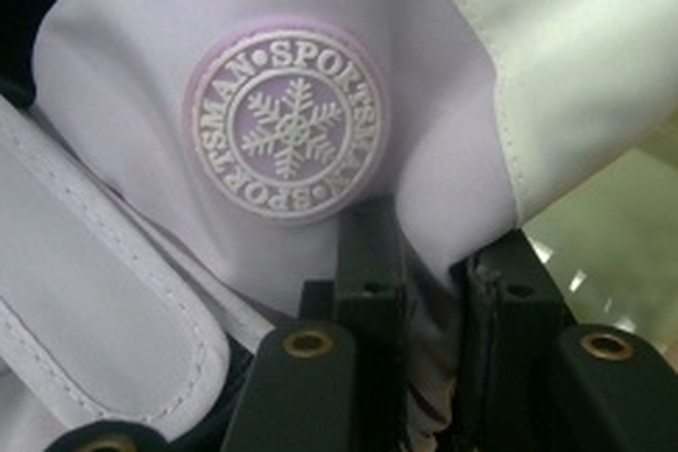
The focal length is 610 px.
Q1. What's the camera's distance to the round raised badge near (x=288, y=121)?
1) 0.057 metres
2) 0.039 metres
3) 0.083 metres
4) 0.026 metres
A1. 3

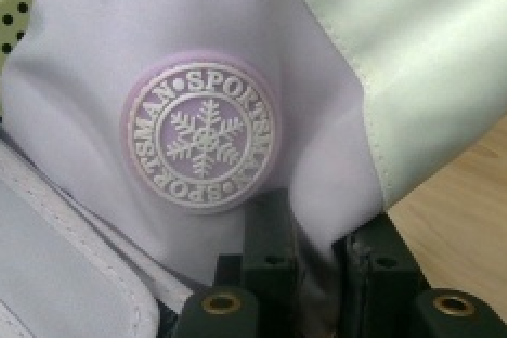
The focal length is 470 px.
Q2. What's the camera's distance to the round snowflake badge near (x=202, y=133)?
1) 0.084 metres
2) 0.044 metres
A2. 1

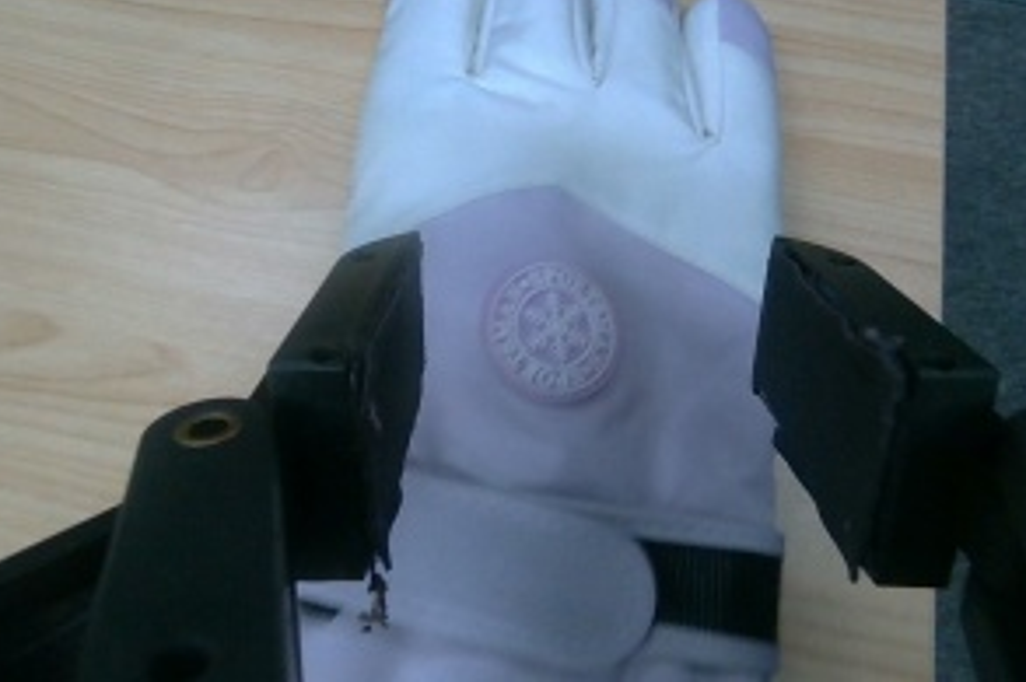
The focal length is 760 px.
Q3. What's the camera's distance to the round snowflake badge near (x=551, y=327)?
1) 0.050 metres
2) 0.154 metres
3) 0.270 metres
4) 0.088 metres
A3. 2

